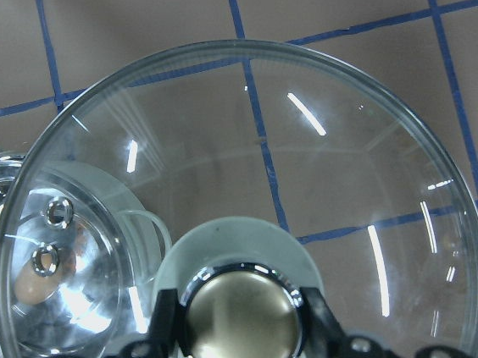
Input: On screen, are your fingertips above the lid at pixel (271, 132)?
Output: No
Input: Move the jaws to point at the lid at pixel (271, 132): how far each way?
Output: 6.3 centimeters right / 6.6 centimeters up
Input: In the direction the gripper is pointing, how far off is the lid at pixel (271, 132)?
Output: Approx. 32.2 centimeters
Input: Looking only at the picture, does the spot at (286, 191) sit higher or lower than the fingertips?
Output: Higher
